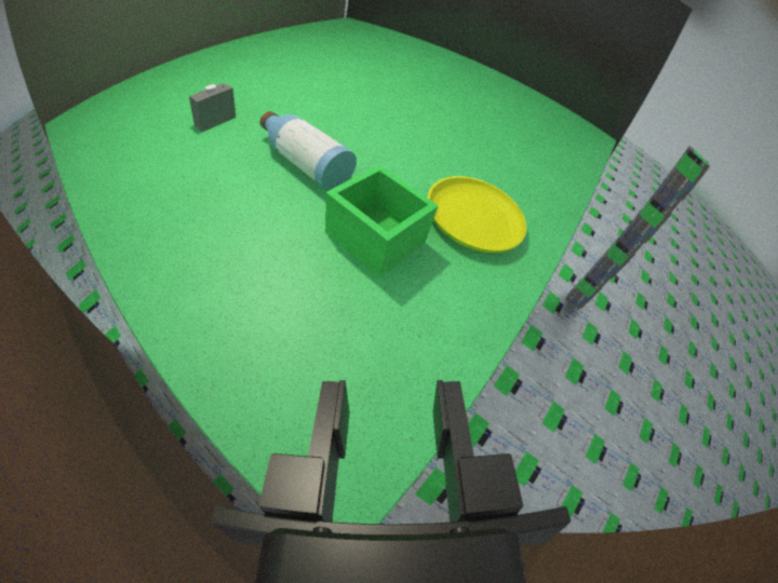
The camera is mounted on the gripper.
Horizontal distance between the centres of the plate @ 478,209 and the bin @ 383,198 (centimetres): 14 centimeters
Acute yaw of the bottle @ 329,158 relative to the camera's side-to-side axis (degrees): 44 degrees
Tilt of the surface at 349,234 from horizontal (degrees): 90 degrees
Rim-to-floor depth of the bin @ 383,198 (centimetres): 5 centimeters
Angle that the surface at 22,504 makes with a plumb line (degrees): 0 degrees
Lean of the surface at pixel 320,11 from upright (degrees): 0 degrees
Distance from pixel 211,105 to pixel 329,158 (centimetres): 27 centimeters
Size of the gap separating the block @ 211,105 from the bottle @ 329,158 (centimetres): 10 centimeters
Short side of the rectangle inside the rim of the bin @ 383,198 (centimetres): 7 centimeters
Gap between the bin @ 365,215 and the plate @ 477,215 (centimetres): 2 centimeters
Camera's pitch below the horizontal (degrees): 55 degrees
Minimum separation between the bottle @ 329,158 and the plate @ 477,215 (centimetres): 10 centimeters
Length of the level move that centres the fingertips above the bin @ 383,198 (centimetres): 24 centimeters
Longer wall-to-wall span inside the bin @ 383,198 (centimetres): 7 centimeters
